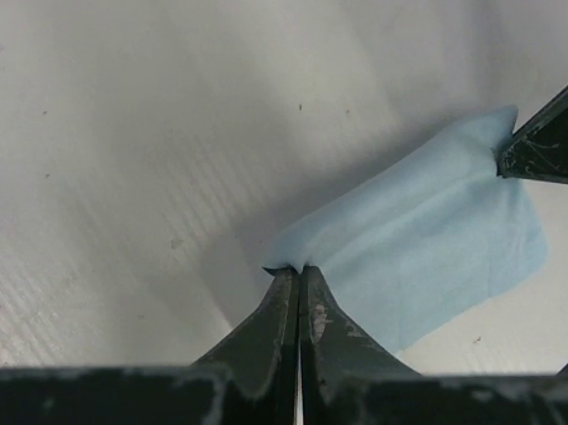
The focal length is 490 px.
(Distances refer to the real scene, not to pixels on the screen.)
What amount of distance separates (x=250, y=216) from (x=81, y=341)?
7.0cm

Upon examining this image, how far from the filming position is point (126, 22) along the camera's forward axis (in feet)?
0.555

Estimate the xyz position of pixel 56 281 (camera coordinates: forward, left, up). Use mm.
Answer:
(159, 72, -22)

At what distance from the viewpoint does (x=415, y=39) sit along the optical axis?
0.688ft

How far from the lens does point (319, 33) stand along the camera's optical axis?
19.4 centimetres

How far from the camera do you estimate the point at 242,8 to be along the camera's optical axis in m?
0.183

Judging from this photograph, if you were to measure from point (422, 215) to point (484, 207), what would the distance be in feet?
0.098

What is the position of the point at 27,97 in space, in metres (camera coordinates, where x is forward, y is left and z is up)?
(0.158, 0.081, 0.036)

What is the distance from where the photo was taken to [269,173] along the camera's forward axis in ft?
0.607

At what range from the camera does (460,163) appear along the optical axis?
175 mm

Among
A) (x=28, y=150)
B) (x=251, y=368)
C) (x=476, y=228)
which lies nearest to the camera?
(x=251, y=368)

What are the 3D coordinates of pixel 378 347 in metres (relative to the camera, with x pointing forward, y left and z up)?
(0.086, -0.017, -0.024)

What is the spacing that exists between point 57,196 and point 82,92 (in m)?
0.035

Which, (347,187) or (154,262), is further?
(347,187)

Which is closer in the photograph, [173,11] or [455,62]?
[173,11]

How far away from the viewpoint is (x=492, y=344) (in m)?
0.221

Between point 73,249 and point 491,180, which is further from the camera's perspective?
point 491,180

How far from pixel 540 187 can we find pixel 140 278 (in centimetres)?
18.8

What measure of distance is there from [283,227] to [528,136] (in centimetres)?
10.0

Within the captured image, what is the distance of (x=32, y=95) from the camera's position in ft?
0.520

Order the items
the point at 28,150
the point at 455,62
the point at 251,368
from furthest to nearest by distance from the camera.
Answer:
the point at 455,62 > the point at 28,150 > the point at 251,368

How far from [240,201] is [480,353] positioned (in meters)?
0.130

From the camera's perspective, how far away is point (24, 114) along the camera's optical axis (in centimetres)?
15.7
